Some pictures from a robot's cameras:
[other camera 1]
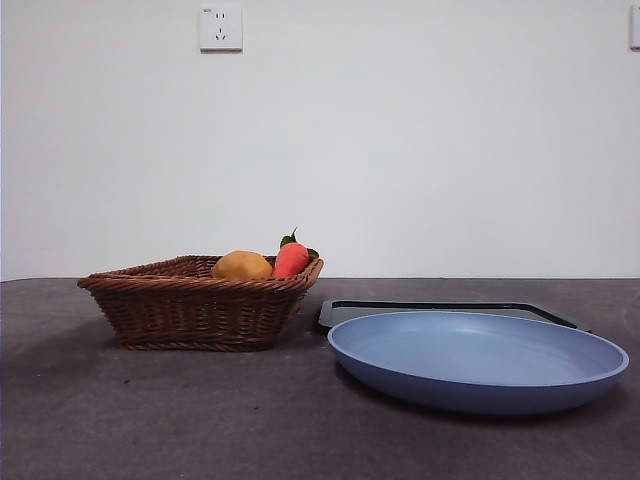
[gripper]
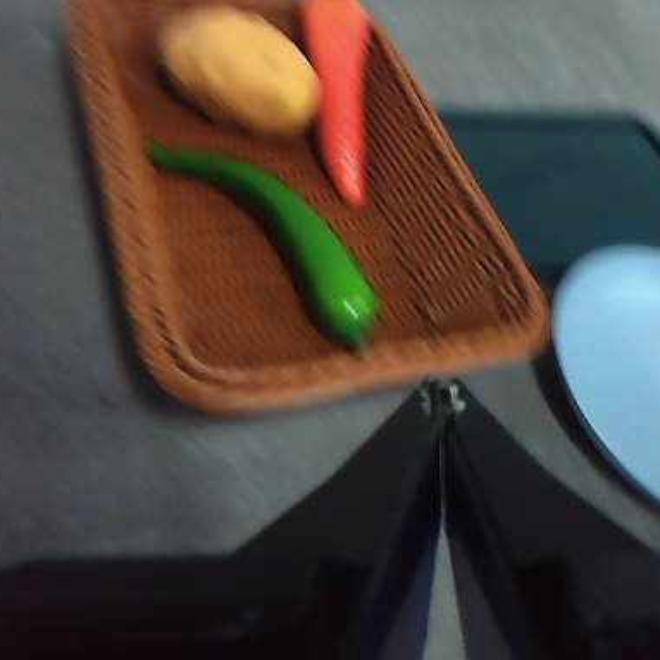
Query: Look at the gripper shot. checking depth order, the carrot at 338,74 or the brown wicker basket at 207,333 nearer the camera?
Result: The brown wicker basket
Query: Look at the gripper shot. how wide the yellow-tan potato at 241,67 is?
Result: 9.5 cm
